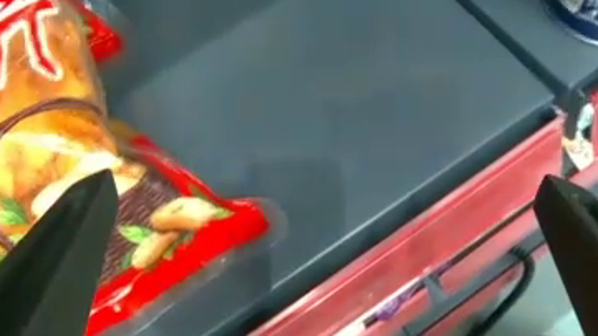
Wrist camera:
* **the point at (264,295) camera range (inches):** 9.4
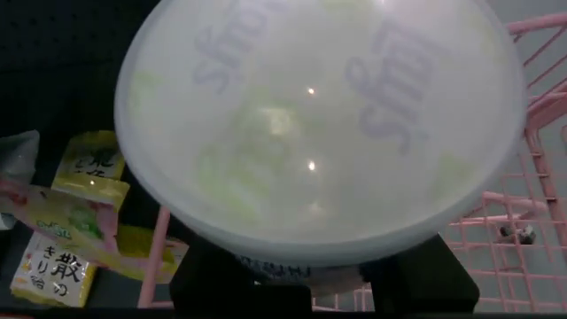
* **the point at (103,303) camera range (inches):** 15.6
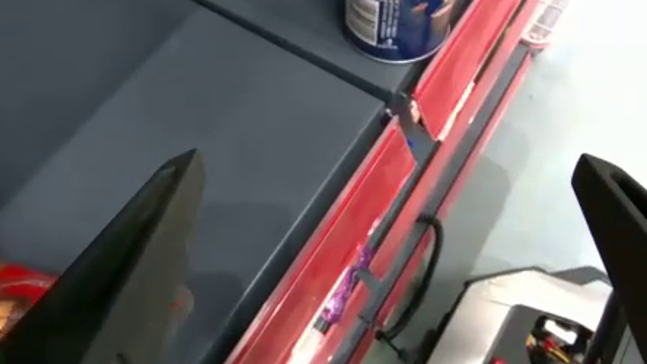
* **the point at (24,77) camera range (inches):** 11.4
